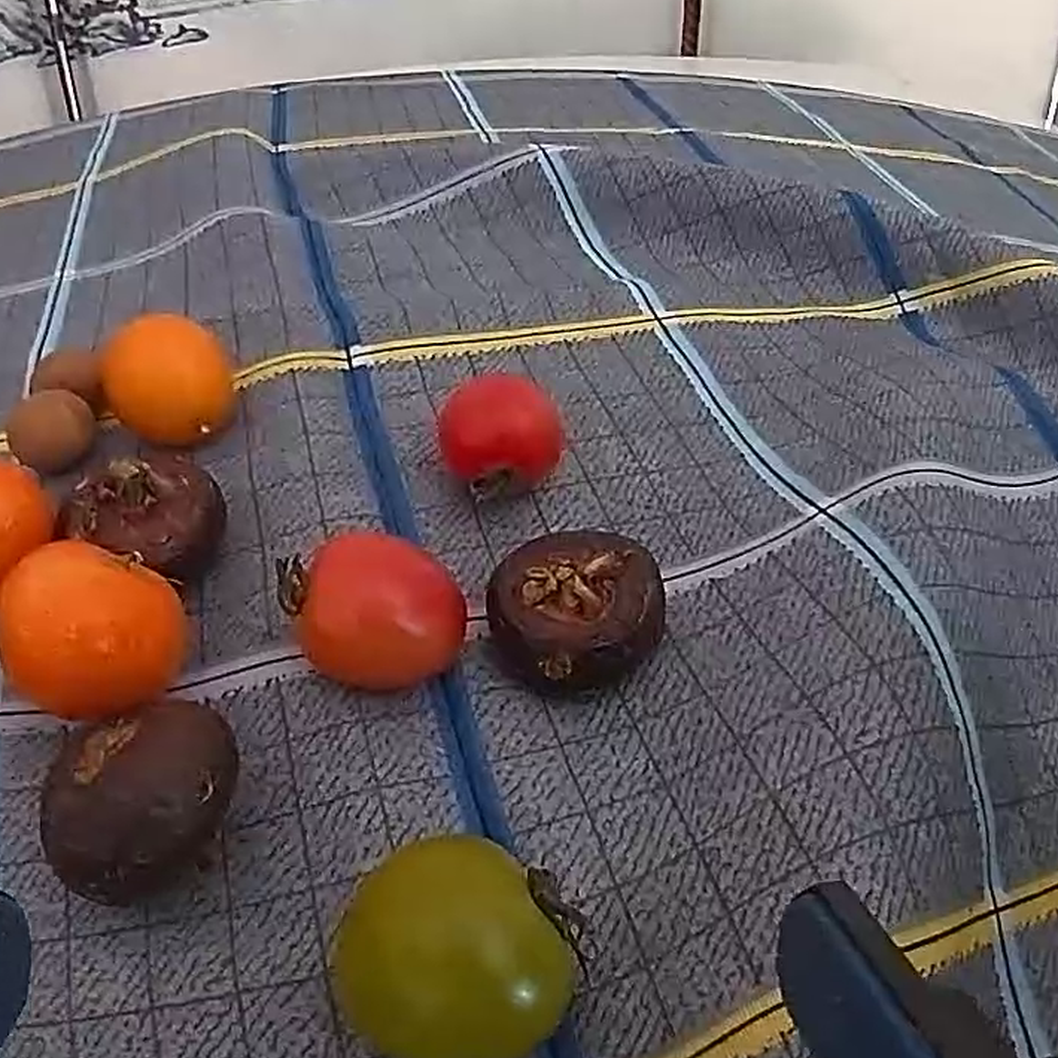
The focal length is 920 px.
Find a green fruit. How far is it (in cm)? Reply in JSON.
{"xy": [450, 952], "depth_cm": 12.7}
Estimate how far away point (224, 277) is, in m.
0.313
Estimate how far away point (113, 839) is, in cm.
14.9
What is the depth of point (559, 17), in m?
0.599
